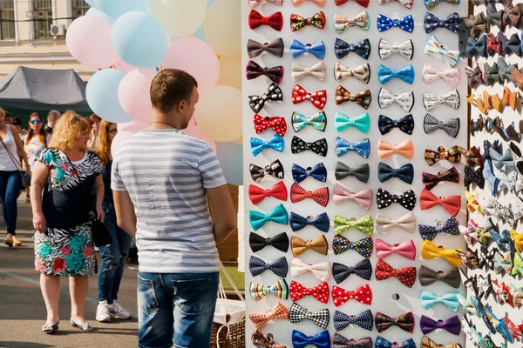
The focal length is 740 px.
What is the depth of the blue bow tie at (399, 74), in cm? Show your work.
Edge pixels: (377, 74), (414, 74)
True span ≈ 18.0 cm
Span in pixels = 414 - 377 = 37 px
Depth = focal length × true span / span in pixels = 740 × 18.0 / 37 = 360.0 cm
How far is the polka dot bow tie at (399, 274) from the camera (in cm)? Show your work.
Edge pixels: (374, 269), (415, 278)
True span ≈ 21.1 cm
Span in pixels = √((415 - 374)² + (278 - 269)²) = 42 px
Depth = focal length × true span / span in pixels = 740 × 21.1 / 42 = 371.8 cm
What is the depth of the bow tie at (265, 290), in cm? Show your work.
Edge pixels: (249, 290), (288, 288)
True span ≈ 20.8 cm
Span in pixels = √((288 - 249)² + (290 - 288)²) = 39 px
Depth = focal length × true span / span in pixels = 740 × 20.8 / 39 = 394.7 cm
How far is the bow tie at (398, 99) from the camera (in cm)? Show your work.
Edge pixels: (377, 98), (414, 102)
True span ≈ 18.1 cm
Span in pixels = √((414 - 377)² + (102 - 98)²) = 37 px
Depth = focal length × true span / span in pixels = 740 × 18.1 / 37 = 362.0 cm
